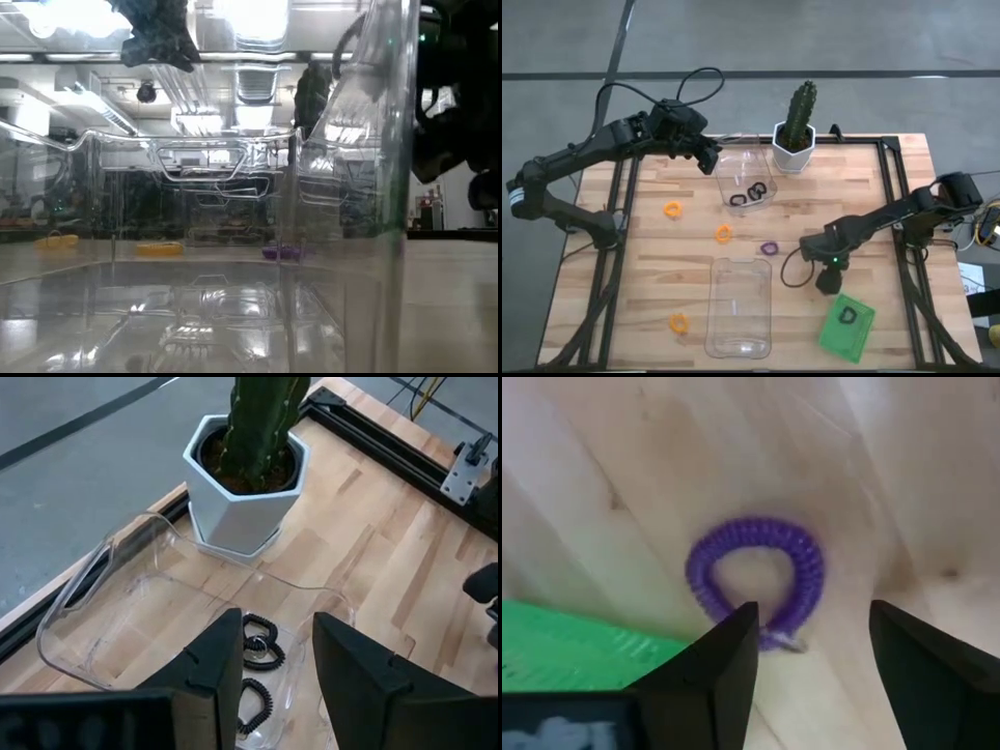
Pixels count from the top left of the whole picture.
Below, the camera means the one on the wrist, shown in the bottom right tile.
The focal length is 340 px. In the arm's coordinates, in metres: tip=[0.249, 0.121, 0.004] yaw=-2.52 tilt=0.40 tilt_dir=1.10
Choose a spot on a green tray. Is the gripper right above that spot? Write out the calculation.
Green tray: at (552, 653)
Spot straight below the gripper: (831, 600)
Offset right in the picture ≈ -0.112 m
Offset up in the picture ≈ -0.035 m
Picture right, in the arm's axes = (cos(yaw), sin(yaw)) = (cos(-2.52), sin(-2.52)) = (-0.813, -0.582)
Picture up, in the arm's axes = (-sin(yaw), cos(yaw)) = (0.582, -0.813)
Move = offset right × picture right + offset up × picture up = -0.112 × (-0.813, -0.582) + (-0.035) × (0.582, -0.813) = (0.071, 0.094) m
Target = tip + move = (0.249, 0.121) + (0.071, 0.094) = (0.320, 0.215) m
Distance to move = √(0.071² + 0.094²) = 0.118 m
Lined up (within 0.02 m)? 0.118 ≥ 0.02, so no
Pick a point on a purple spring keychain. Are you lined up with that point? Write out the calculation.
Purple spring keychain: at (756, 584)
Spot straight below the gripper: (831, 600)
Offset right in the picture ≈ -0.029 m
Offset up in the picture ≈ 0.001 m
Picture right, in the arm's axes = (cos(yaw), sin(yaw)) = (cos(-2.52), sin(-2.52)) = (-0.813, -0.582)
Picture up, in the arm's axes = (-sin(yaw), cos(yaw)) = (0.582, -0.813)
Move = offset right × picture right + offset up × picture up = -0.029 × (-0.813, -0.582) + 0.001 × (0.582, -0.813) = (0.024, 0.016) m
Target = tip + move = (0.249, 0.121) + (0.024, 0.016) = (0.273, 0.137) m
Distance to move = √(0.024² + 0.016²) = 0.029 m
Lined up (within 0.02 m)? 0.029 ≥ 0.02, so no
